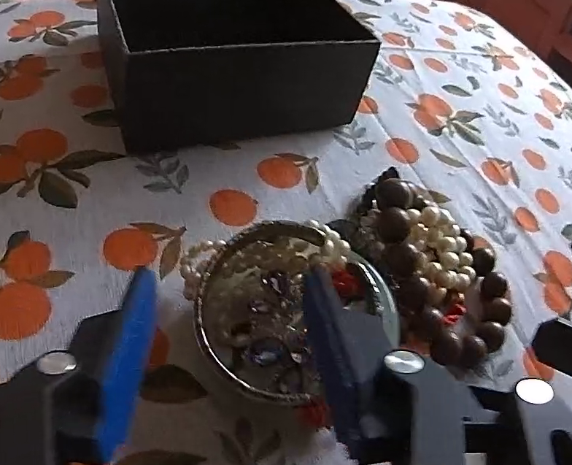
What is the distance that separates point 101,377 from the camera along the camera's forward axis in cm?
7.5

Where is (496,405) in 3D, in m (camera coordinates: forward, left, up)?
(0.078, -0.042, -0.035)

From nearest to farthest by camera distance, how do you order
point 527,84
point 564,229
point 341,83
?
point 341,83
point 564,229
point 527,84

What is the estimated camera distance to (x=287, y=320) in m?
0.15

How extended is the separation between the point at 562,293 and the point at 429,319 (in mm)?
108

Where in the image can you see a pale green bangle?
(382, 301)

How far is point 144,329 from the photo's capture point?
10.2cm

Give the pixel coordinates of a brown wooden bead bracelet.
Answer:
(473, 326)

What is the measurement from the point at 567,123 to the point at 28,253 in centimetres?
40.7

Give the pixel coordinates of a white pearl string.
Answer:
(436, 246)

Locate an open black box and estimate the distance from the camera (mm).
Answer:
[232,49], 172 mm

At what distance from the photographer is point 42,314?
0.476ft

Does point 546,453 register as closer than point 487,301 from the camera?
Yes

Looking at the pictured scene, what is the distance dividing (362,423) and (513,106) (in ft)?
1.08

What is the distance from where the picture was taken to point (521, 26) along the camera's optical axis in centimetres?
119.2

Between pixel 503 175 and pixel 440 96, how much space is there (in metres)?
0.08

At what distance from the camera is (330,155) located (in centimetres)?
23.3

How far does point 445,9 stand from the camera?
16.57 inches

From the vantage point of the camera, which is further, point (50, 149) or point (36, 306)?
point (50, 149)

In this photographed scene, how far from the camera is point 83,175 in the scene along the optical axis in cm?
18.7

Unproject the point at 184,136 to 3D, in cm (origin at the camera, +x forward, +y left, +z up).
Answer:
(20.3, 4.7, 4.5)
